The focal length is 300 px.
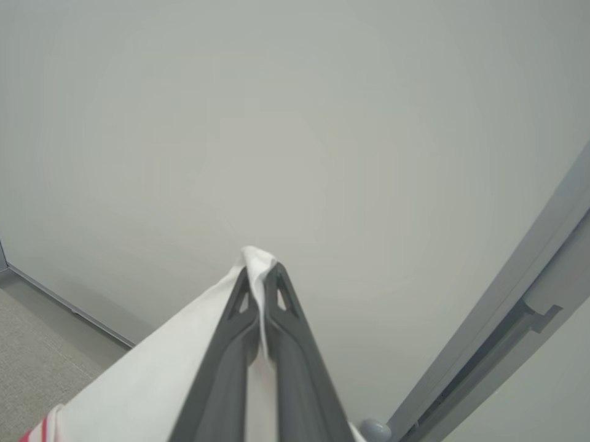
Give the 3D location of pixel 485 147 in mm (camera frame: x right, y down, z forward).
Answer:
(157, -61, 269)

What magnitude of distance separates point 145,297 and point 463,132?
0.491 meters

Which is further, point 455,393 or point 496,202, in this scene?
point 455,393

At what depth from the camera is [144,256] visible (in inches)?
17.91

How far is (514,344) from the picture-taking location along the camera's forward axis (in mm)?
317

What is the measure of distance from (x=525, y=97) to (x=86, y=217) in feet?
1.902

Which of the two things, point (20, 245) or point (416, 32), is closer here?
point (416, 32)

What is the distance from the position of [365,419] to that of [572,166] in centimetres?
36.6

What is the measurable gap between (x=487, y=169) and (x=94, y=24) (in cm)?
46.5

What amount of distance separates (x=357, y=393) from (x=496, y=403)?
0.149m

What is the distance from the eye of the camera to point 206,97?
33.6cm

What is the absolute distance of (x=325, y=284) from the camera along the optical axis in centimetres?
36.4

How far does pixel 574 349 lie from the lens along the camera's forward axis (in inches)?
11.70

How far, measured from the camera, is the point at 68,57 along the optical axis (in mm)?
376

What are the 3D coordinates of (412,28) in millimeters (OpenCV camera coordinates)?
(96, -158, 257)

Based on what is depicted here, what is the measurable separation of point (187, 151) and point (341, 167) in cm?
19.2

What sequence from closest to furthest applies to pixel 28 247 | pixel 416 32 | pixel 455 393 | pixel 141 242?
pixel 416 32 → pixel 455 393 → pixel 141 242 → pixel 28 247

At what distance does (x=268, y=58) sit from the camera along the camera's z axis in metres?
0.300

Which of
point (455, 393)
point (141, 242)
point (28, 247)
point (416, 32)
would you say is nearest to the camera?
point (416, 32)

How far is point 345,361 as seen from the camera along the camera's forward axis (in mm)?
389

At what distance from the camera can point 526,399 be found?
328mm

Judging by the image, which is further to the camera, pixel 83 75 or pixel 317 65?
pixel 83 75

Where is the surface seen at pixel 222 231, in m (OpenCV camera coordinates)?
(-0.094, 0.014, 0.390)
